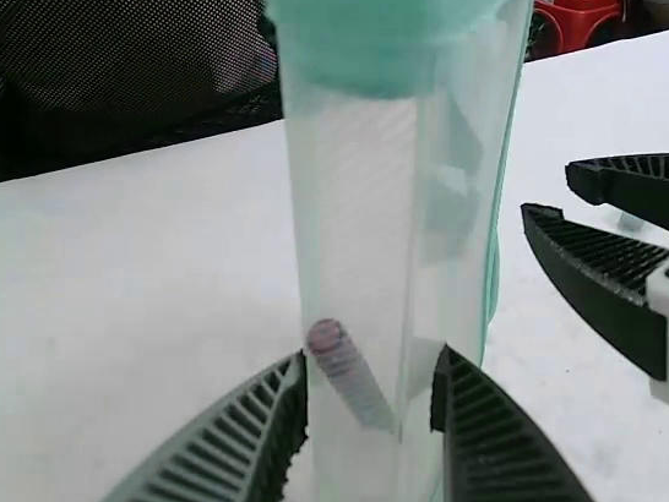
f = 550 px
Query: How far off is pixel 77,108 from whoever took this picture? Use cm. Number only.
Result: 58.6
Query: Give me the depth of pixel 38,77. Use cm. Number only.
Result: 55.5
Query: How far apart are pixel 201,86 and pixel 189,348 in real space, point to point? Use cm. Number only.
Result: 39.7
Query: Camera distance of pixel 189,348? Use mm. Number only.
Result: 301
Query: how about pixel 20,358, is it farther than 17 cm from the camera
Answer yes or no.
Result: Yes.
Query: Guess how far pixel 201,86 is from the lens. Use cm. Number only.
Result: 61.5
